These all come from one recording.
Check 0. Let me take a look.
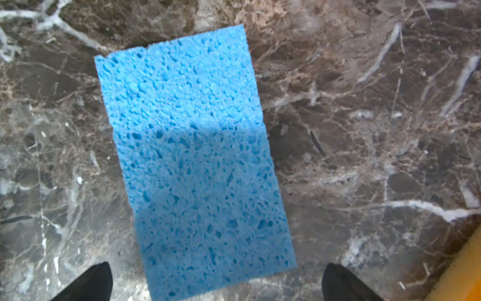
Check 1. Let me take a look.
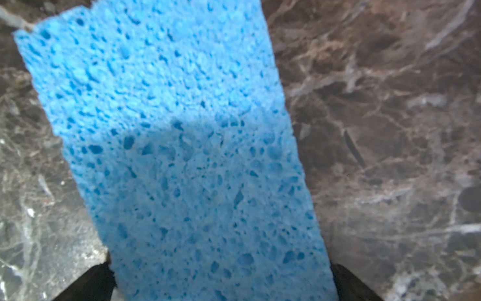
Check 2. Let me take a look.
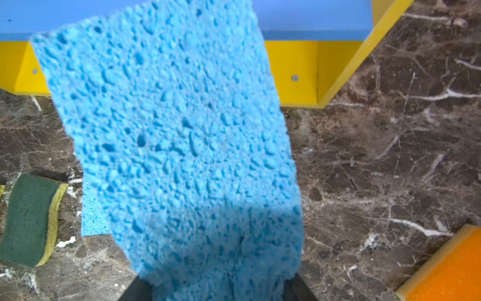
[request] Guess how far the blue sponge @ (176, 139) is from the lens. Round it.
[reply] 3in
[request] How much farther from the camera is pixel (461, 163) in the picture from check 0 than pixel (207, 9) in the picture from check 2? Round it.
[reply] 3in
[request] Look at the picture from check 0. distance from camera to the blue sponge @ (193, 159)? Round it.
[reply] 4in
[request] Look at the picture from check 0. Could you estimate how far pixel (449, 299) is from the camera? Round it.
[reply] 5in
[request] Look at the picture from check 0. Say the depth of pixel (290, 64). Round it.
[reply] 5in
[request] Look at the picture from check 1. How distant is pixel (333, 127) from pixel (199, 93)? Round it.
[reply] 2in
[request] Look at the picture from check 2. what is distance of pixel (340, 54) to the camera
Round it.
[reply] 10in
